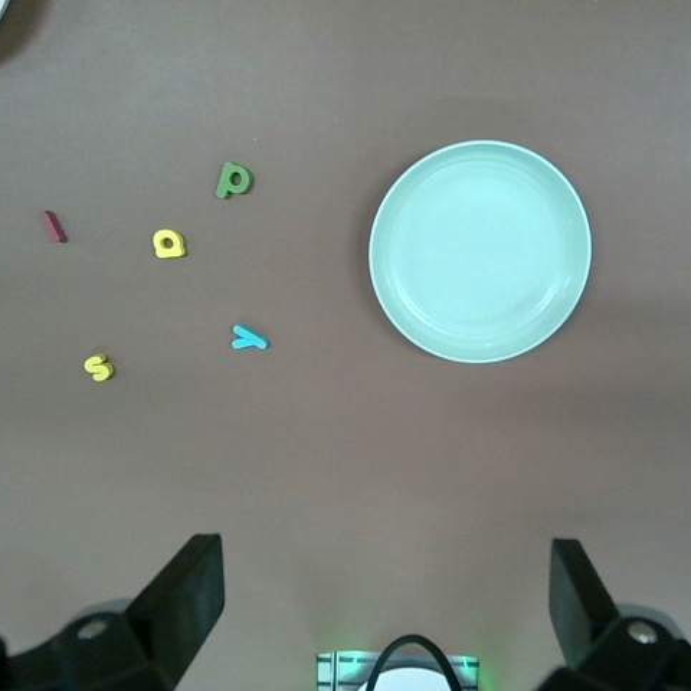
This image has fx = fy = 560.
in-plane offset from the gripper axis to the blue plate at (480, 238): right 6 centimeters, then up 12 centimeters
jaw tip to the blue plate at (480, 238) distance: 39 centimeters
